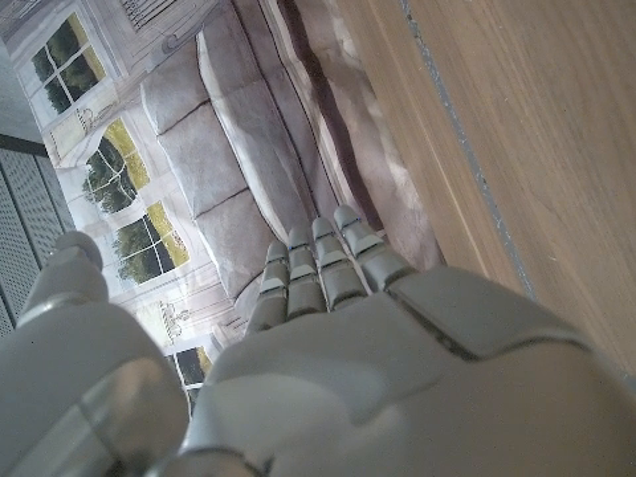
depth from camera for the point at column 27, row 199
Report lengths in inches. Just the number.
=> 49.6
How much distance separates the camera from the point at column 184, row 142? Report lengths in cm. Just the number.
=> 61.0
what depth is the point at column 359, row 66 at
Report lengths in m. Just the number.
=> 0.634
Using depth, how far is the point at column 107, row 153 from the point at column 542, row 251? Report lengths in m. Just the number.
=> 0.822
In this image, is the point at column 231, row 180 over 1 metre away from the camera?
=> No.
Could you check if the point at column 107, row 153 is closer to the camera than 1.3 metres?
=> Yes.
